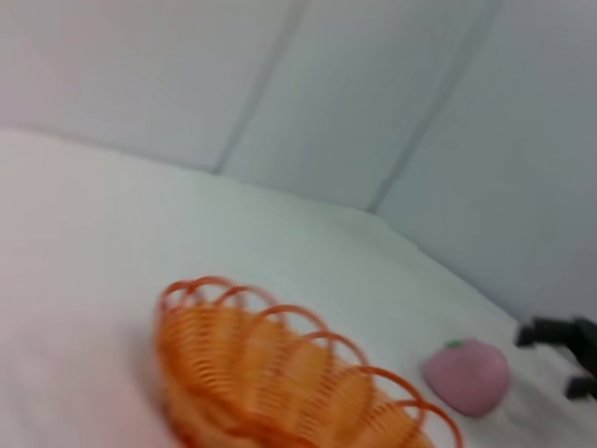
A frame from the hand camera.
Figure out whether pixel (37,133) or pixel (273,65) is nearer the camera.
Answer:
pixel (37,133)
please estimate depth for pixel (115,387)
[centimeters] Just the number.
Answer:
24.2
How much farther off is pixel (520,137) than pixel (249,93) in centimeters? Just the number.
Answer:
23.2
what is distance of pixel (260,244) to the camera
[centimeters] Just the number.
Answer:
49.4
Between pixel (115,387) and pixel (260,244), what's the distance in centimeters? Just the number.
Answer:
26.2
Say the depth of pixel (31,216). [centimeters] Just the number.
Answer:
32.6
